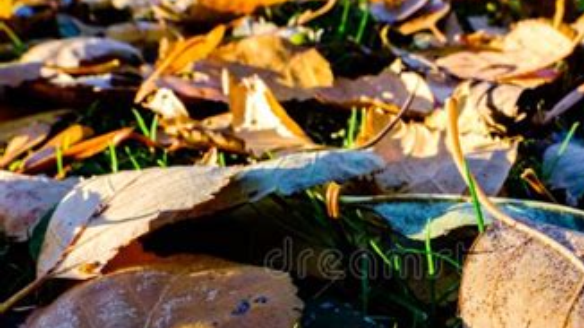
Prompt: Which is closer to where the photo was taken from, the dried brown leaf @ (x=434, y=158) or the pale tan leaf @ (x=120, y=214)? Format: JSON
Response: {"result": "pale tan leaf"}

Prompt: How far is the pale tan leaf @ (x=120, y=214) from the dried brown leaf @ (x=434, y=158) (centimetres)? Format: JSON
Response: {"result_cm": 8.9}

